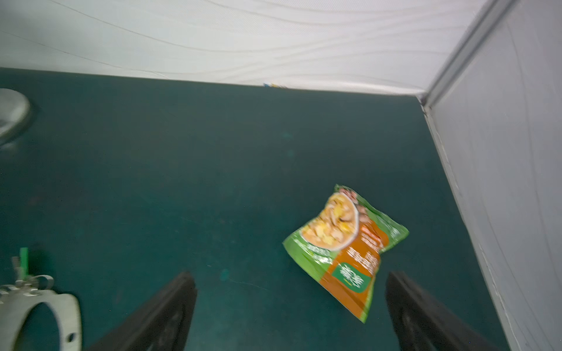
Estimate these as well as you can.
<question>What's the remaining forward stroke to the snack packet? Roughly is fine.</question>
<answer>15 cm</answer>
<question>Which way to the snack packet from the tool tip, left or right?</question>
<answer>right</answer>
